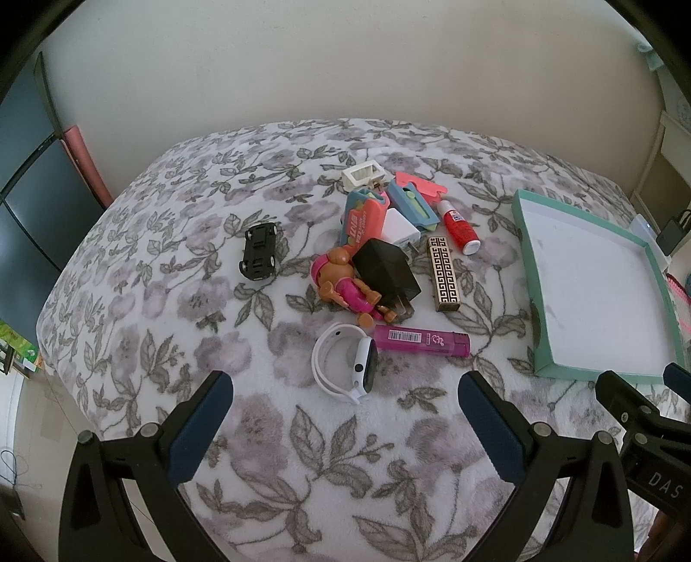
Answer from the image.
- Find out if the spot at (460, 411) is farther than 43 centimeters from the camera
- no
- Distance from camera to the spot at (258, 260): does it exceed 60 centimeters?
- no
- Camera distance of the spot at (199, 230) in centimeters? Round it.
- 33 centimeters
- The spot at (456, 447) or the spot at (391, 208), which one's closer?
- the spot at (456, 447)
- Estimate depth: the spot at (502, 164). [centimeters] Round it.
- 35 centimeters
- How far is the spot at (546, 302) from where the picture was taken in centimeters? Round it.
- 21 centimeters
